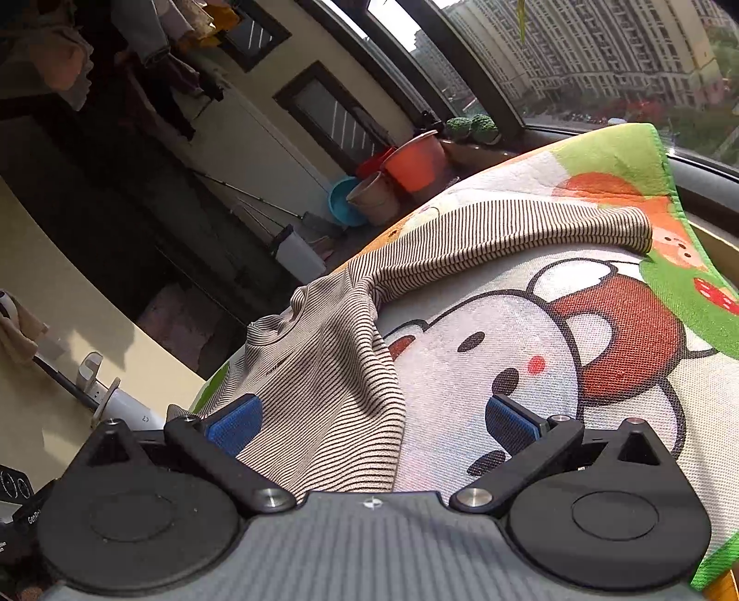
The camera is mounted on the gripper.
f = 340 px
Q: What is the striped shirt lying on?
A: A mat with cartoon animals
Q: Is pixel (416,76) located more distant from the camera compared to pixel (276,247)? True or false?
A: False
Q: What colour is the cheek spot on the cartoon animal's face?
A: The cheek spot is red.
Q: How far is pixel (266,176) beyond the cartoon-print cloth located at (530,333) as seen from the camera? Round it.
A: 208 cm
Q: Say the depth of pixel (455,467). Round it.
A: 17 cm
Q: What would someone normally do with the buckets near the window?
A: Buckets are normally used for holding or carrying water and other things.
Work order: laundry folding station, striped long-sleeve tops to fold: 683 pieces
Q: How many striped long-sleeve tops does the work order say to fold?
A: The work order says to fold 683 pieces.
